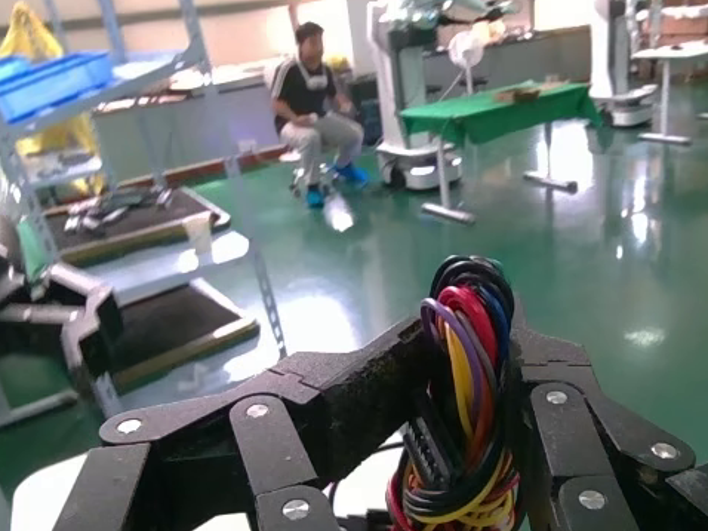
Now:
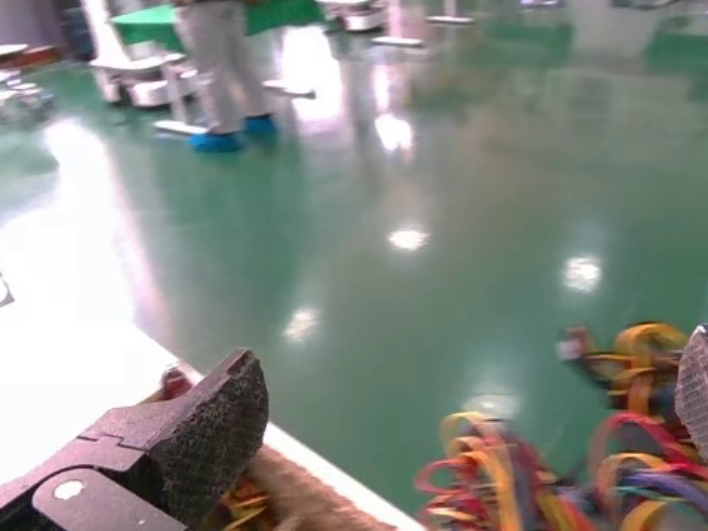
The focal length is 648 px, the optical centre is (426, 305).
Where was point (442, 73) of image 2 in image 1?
[706, 171]
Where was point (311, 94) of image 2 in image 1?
[572, 186]
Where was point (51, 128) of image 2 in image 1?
[334, 202]
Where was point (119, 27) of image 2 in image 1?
[403, 118]
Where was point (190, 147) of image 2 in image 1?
[448, 230]
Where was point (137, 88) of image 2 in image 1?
[411, 172]
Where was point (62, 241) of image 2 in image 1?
[330, 308]
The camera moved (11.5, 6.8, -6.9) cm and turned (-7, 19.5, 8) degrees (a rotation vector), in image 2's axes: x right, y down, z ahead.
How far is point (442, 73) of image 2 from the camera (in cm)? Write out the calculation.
In image 1: (706, 171)
Lens distortion: small
Without the rotation = (706, 171) rotated by (7, -19.5, -8) degrees = (450, 78)
Disparity in x = 450 − 442 = 8 px, too small to triangulate
Depth ≈ 448.3 cm
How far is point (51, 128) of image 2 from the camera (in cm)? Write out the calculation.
In image 1: (334, 202)
Lens distortion: small
Without the rotation = (334, 202) rotated by (7, -19.5, -8) degrees = (59, 133)
Disparity in x = 59 − 51 = 8 px, too small to triangulate
Depth ≈ 423.1 cm
